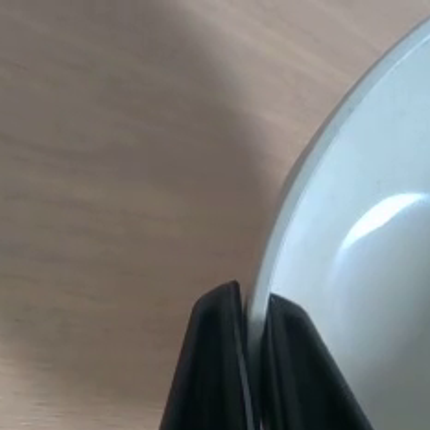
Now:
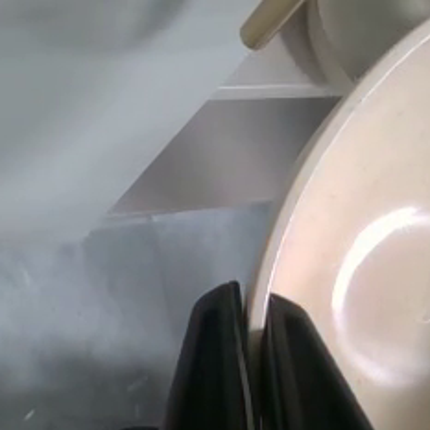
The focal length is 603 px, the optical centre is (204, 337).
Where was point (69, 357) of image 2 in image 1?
out of view
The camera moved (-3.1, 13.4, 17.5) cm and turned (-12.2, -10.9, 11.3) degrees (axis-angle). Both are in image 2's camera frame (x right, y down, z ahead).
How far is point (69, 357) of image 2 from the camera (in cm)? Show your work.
Same point in image 1: out of view, so can't triangulate
Estimated depth: about 72.8 cm
